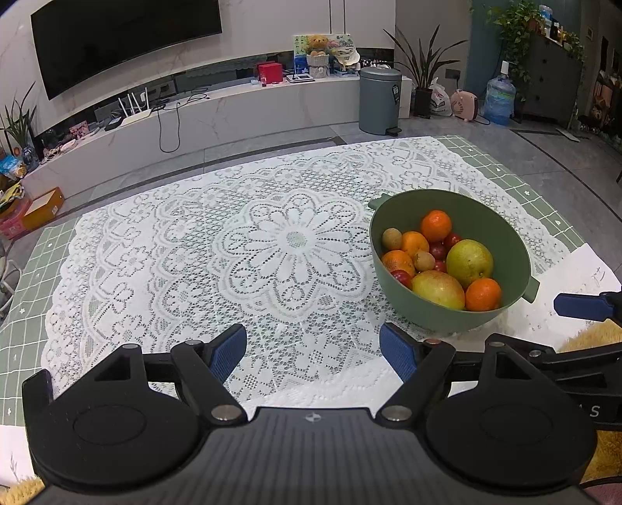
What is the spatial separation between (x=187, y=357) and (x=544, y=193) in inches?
71.28

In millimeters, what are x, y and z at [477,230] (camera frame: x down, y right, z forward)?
(-39, 225, 350)

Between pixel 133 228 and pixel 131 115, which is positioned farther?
pixel 131 115

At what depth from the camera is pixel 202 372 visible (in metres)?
0.078

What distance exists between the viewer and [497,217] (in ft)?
1.054

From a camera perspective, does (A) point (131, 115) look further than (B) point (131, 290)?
Yes

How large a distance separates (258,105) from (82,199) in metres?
1.260

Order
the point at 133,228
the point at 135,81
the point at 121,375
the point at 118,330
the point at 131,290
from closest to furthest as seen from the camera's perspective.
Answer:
the point at 121,375
the point at 118,330
the point at 131,290
the point at 133,228
the point at 135,81

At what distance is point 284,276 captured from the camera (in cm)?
37.5

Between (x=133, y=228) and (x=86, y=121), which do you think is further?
(x=86, y=121)

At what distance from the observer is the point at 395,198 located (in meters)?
0.347

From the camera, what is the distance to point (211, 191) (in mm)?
523

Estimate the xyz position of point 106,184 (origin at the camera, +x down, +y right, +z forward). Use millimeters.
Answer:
(-471, -1298, 1449)

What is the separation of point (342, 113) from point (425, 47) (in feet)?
2.944

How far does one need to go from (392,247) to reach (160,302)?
1.017 ft

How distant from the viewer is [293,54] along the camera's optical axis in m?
1.562

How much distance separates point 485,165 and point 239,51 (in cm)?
162.5

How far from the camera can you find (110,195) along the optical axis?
1.356m

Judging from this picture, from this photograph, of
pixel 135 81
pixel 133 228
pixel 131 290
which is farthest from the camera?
pixel 135 81

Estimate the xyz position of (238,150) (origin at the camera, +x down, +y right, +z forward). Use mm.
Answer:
(-629, -424, 1550)

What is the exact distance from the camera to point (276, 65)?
4.878 feet

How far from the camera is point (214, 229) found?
0.446m

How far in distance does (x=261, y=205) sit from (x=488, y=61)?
2.700 m
